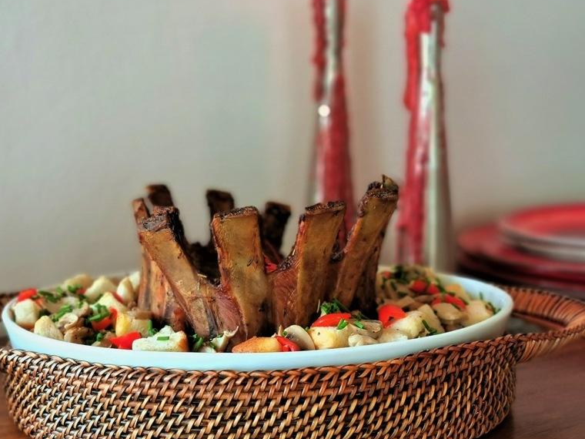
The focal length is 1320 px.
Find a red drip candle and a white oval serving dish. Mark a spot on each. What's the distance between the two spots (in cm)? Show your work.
Red drip candle: pixel (426, 137), depth ~ 133.4 cm
White oval serving dish: pixel (272, 359), depth ~ 85.8 cm
Difference across the image ~ 24.7 cm
Depth difference = 133.4 - 85.8 = 47.6 cm
Straight-line distance = sqrt(difference across the image**2 + depth difference**2) = sqrt(24.7**2 + 47.6**2) = 53.6 cm
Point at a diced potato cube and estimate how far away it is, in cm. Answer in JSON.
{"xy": [162, 343], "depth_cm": 89.7}
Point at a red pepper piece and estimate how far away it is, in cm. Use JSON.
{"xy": [331, 320], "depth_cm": 91.3}
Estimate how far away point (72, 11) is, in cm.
128.3
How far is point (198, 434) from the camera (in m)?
0.864
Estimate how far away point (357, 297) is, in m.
0.981
